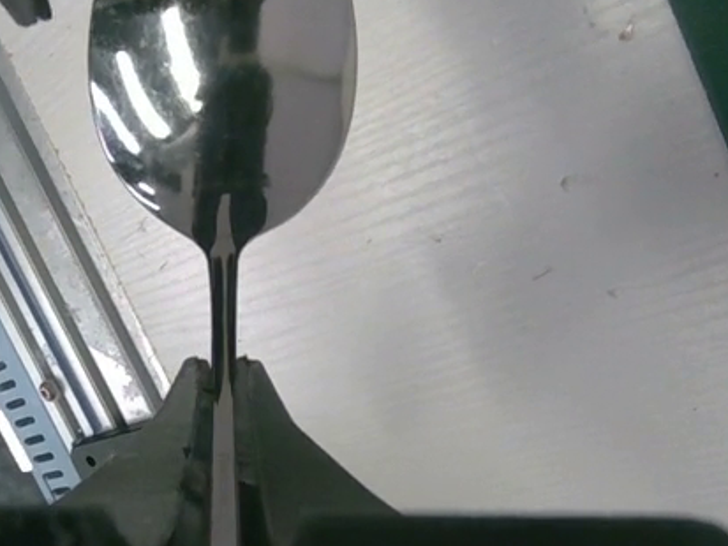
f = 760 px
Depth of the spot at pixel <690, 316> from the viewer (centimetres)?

24.1 cm.

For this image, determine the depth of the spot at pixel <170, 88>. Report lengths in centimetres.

10.2 cm.

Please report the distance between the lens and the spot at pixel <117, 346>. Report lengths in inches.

13.5 in.

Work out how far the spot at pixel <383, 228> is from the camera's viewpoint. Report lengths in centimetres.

26.9 cm.

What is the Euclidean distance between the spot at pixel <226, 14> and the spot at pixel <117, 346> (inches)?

10.7 in.

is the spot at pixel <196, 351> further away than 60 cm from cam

No.

